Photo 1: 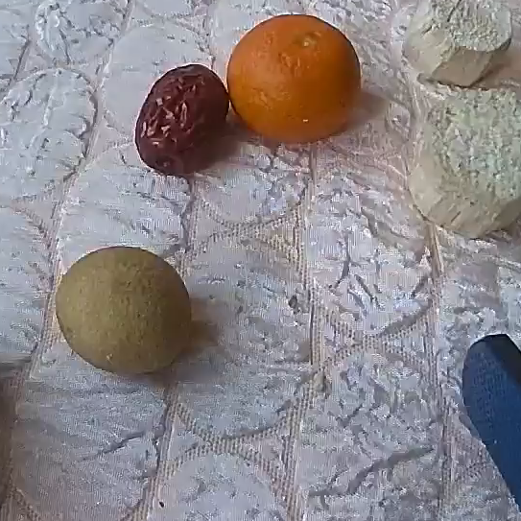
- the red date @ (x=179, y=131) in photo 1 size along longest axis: 27 mm.
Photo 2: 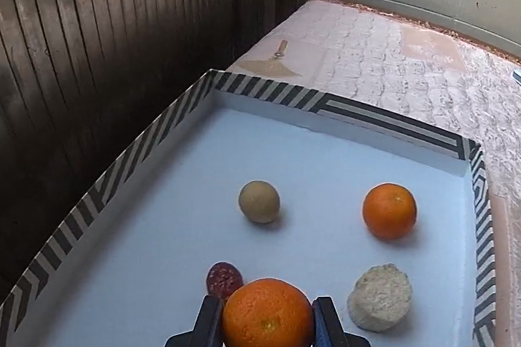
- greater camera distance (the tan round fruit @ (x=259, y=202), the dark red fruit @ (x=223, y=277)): The tan round fruit.
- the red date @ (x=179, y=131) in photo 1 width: 19 mm.
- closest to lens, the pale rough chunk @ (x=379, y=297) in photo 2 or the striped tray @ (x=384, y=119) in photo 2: The pale rough chunk.
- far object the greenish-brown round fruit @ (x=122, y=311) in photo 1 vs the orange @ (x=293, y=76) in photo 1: The orange.
